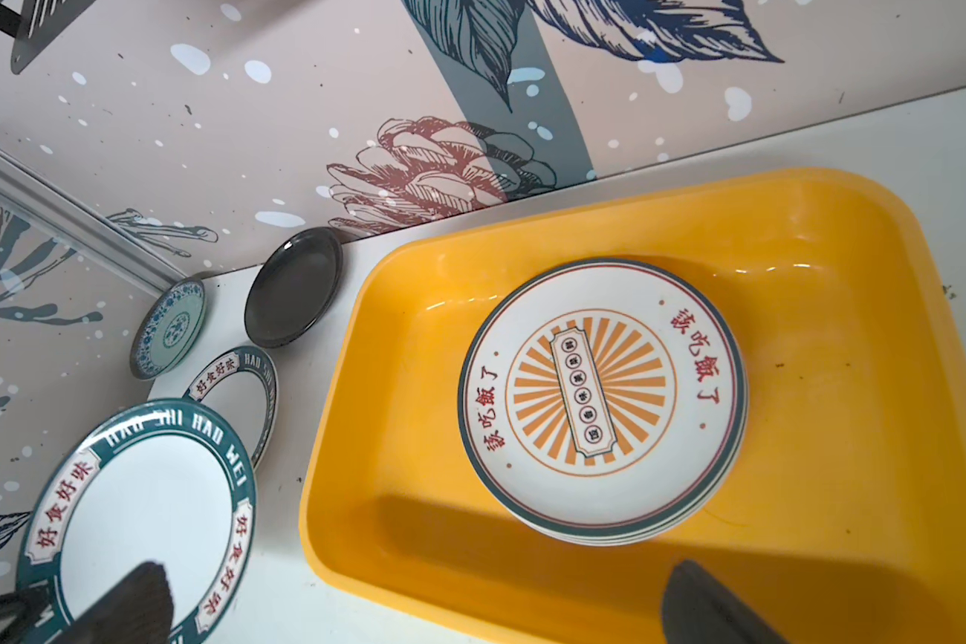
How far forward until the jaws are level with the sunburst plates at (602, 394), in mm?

About 203 mm.

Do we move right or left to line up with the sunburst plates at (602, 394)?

Right.

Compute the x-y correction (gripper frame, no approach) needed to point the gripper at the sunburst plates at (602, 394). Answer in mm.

123 mm right, then 111 mm down.

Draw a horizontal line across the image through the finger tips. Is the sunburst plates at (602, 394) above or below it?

Above.

